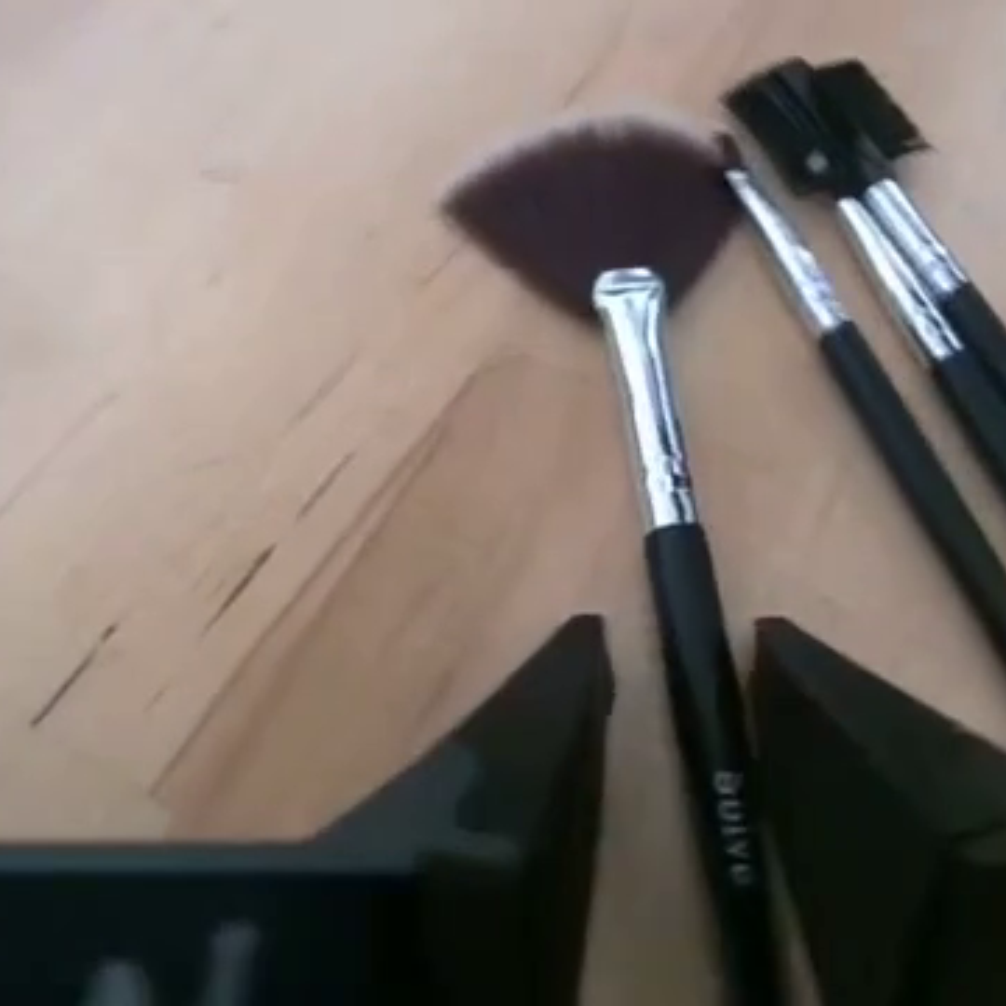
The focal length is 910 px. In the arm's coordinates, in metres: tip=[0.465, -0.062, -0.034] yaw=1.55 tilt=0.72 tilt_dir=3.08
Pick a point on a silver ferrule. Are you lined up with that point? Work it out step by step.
Silver ferrule: at (630, 289)
Where the gripper would land, going straight down: (680, 668)
Offset right in the image ≈ -0.007 m
Offset up in the image ≈ 0.032 m
Image right, in the arm's axes = (cos(yaw), sin(yaw)) = (cos(1.55), sin(1.55)) = (0.021, 1.000)
Image up, in the arm's axes = (-sin(yaw), cos(yaw)) = (-1.000, 0.021)
Move = offset right × image right + offset up × image up = -0.007 × (0.021, 1.000) + 0.032 × (-1.000, 0.021) = (-0.032, -0.006) m
Goal = tip + move = (0.465, -0.062) + (-0.032, -0.006) = (0.433, -0.068) m
Length of the move = √((-0.032)² + (-0.006)²) = 0.033 m
Lined up (within 0.02 m)? 0.033 ≥ 0.02, so no
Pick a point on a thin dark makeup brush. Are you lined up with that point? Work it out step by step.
Thin dark makeup brush: at (853, 99)
Where the gripper would land, going straight down: (680, 668)
Offset right in the image ≈ 0.019 m
Offset up in the image ≈ 0.058 m
Image right, in the arm's axes = (cos(yaw), sin(yaw)) = (cos(1.55), sin(1.55)) = (0.021, 1.000)
Image up, in the arm's axes = (-sin(yaw), cos(yaw)) = (-1.000, 0.021)
Move = offset right × image right + offset up × image up = 0.019 × (0.021, 1.000) + 0.058 × (-1.000, 0.021) = (-0.058, 0.020) m
Goal = tip + move = (0.465, -0.062) + (-0.058, 0.020) = (0.407, -0.042) m
Length of the move = √((-0.058)² + 0.020²) = 0.061 m
Lined up (within 0.02 m)? 0.061 ≥ 0.02, so no
